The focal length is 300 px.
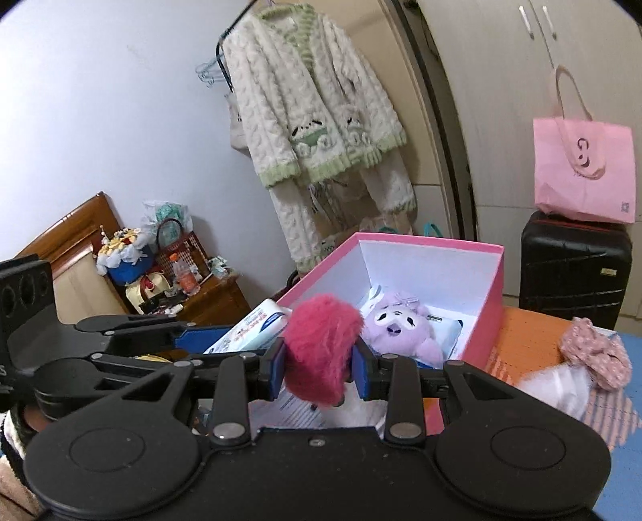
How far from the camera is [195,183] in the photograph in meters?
1.305

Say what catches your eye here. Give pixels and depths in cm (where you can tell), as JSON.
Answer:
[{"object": "black suitcase", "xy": [573, 272], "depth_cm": 57.4}, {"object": "pink tote", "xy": [584, 168]}, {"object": "box", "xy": [497, 280], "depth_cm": 25.7}, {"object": "purple plush toy", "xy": [397, 329], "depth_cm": 31.0}]

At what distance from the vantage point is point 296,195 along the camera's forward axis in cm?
97.1

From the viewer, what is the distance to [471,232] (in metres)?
1.120

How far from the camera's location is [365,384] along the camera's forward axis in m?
0.098

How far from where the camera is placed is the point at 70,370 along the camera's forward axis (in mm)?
120

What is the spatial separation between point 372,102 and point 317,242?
21.42 inches

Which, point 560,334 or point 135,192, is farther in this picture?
point 135,192

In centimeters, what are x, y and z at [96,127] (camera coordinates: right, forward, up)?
(-97.3, 93.3, 66.4)

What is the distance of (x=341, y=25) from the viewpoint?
890 mm

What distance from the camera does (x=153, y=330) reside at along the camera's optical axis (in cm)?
19.3

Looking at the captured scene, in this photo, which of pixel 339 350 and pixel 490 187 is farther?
pixel 490 187

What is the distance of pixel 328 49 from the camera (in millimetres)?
826

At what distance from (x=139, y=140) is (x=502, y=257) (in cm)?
141.5

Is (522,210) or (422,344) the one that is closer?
(422,344)

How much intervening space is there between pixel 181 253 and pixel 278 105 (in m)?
0.700

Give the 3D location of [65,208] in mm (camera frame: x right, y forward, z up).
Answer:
(-1103, 949, 302)

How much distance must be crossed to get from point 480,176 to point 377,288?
2.309 feet
